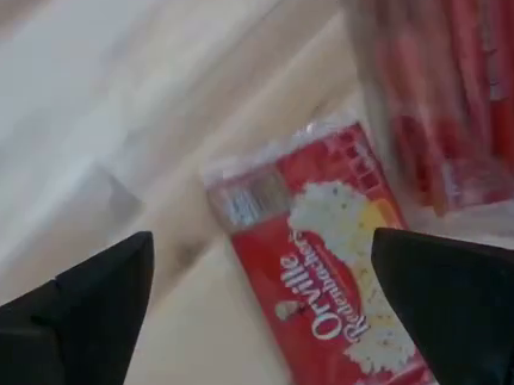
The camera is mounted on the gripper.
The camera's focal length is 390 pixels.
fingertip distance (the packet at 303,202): 12.5cm.
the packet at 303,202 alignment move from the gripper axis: 3.5cm right, 3.4cm down.
